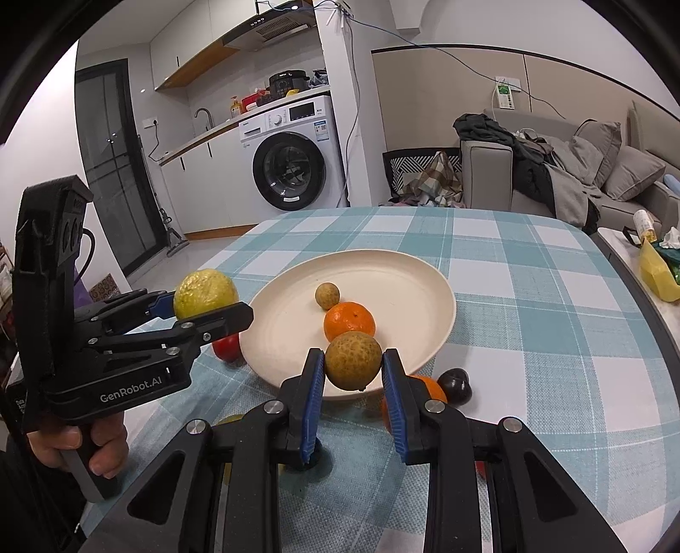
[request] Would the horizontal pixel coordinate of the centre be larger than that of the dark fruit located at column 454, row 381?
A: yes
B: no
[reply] B
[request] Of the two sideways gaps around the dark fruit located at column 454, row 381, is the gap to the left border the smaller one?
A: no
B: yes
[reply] A
